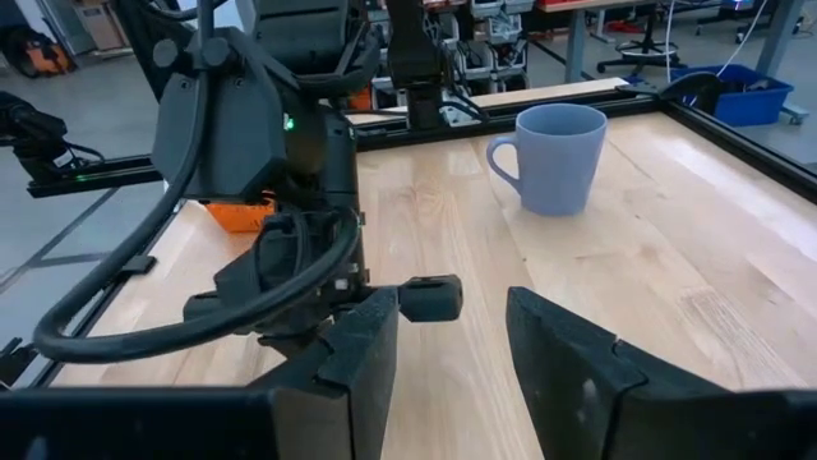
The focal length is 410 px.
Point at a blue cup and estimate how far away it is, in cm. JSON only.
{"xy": [557, 139], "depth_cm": 38.6}
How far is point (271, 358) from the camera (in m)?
0.34
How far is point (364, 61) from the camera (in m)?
0.24
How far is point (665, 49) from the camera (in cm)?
285.8
